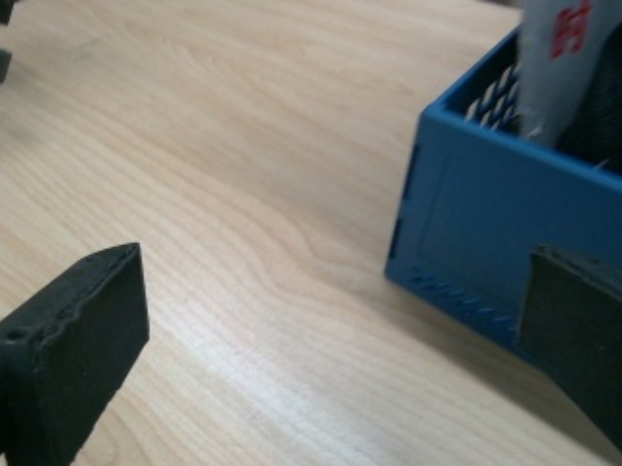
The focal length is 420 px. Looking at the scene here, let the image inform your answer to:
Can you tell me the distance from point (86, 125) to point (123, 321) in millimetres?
252

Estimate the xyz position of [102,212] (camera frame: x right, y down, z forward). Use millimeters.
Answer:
(-115, -11, 229)

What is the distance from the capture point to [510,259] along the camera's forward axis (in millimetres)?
146

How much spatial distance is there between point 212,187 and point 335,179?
0.071 metres

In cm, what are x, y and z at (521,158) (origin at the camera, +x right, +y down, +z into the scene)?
(6.0, -2.1, 12.2)

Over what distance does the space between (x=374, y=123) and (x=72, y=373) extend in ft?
0.820

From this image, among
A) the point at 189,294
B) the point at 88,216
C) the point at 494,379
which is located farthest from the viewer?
the point at 88,216

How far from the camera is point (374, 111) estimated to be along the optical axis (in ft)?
0.952

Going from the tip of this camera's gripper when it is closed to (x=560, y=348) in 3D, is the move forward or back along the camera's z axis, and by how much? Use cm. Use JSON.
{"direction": "back", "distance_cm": 3.1}

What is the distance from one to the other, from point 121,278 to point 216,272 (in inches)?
4.81

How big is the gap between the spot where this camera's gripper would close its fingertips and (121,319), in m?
0.054

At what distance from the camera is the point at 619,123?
186mm

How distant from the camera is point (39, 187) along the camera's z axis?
24.3 cm

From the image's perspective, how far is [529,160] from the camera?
0.121 meters

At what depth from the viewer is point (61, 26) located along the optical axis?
39.0 cm

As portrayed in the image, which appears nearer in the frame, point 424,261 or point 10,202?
point 424,261

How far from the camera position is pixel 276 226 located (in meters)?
0.221

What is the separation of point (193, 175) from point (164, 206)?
0.028 m

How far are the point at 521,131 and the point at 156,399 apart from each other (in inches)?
6.65

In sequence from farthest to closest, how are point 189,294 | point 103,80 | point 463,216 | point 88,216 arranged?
point 103,80
point 88,216
point 189,294
point 463,216

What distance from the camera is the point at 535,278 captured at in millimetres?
87

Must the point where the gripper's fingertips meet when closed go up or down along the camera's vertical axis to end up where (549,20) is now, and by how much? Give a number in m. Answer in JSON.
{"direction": "up", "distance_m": 0.073}

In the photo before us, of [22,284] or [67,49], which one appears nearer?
[22,284]

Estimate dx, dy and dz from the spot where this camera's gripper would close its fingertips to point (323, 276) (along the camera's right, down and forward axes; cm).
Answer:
(0.1, 1.4, 8.8)

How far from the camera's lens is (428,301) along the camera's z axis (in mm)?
189

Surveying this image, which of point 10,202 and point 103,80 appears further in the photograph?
point 103,80

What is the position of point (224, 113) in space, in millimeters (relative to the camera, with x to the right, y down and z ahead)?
(-60, -83, 290)
